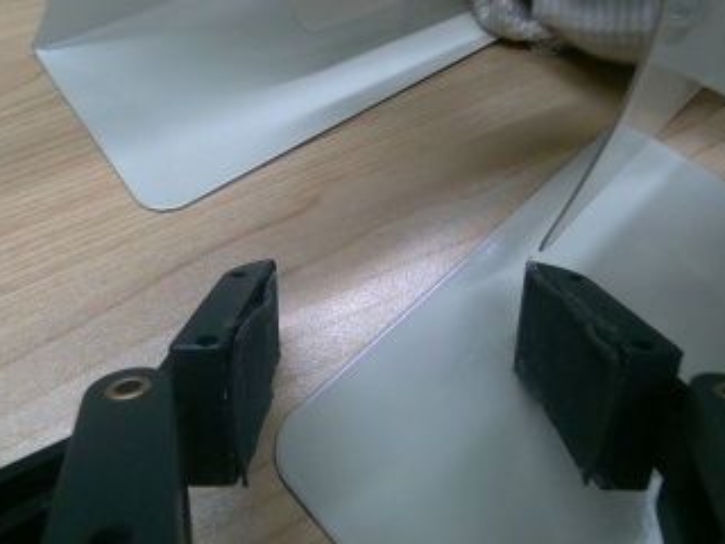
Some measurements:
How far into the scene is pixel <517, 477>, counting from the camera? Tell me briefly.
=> About 97 millimeters.
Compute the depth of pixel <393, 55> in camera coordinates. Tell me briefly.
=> The camera is 164 millimeters from pixel <393, 55>.
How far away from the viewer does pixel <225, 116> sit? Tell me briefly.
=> I'd say 145 millimeters.
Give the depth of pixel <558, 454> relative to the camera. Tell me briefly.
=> 100 millimeters.
